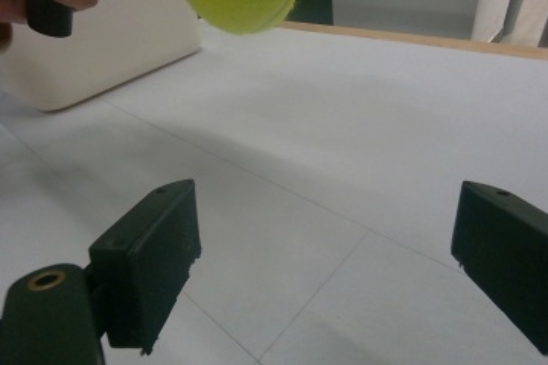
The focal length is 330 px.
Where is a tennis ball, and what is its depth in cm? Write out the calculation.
Position in the image: (239, 17)
Edges: (201, 16), (285, 16)
Apparent size = 285 - 201 = 84 px
Physical size ≈ 4.5 cm
Distance = focal length * physical size / apparent size = 330 * 4.5 / 84 = 17.7 cm
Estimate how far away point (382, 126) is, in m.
0.275
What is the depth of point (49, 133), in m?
0.333
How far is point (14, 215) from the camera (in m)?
0.239
